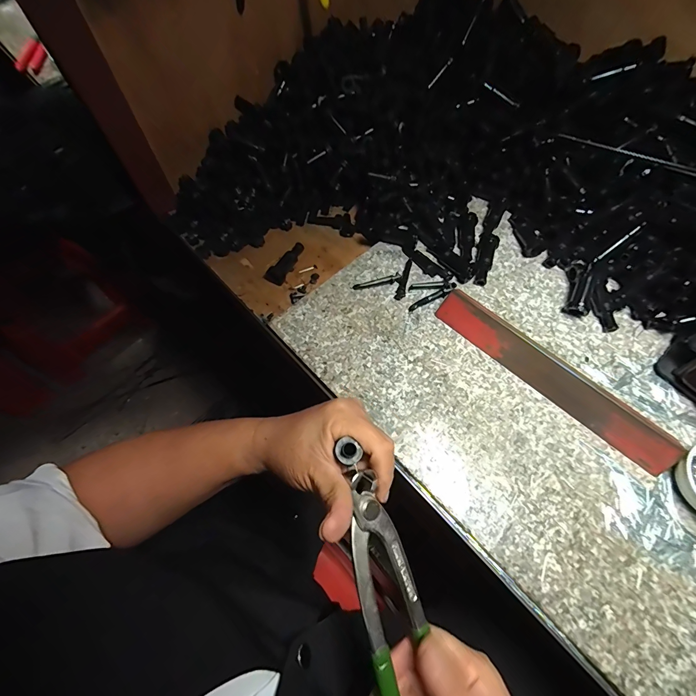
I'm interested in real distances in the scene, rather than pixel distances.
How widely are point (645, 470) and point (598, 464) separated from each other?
1.71 inches

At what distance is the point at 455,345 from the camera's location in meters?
0.398

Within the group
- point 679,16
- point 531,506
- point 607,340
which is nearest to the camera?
point 531,506

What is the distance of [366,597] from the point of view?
0.220 metres

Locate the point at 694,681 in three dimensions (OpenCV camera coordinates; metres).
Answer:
(0.265, 0.255, 0.272)

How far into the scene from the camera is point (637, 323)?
1.364 feet

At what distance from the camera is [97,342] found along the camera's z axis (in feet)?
4.100

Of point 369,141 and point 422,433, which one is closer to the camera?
point 422,433

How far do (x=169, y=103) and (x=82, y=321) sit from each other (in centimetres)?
100.7

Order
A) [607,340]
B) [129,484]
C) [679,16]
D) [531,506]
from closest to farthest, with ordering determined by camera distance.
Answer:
1. [129,484]
2. [531,506]
3. [607,340]
4. [679,16]

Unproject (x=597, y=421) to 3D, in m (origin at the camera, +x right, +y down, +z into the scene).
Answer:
(0.249, 0.074, 0.355)

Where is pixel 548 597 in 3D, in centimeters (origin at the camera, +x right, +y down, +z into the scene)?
(16.6, 20.6, 29.4)

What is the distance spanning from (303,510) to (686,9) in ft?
2.546

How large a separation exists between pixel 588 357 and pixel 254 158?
0.475 metres

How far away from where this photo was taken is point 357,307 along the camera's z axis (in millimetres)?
421

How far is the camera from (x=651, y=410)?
0.368 meters

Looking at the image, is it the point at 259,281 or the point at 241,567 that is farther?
the point at 259,281

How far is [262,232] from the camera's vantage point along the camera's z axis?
0.499 metres

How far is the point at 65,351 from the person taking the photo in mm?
1211

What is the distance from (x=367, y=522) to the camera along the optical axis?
230 mm

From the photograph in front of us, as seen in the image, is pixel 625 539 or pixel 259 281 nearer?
pixel 625 539

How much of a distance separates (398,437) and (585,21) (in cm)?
64.7

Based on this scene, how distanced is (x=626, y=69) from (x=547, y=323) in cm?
36.1
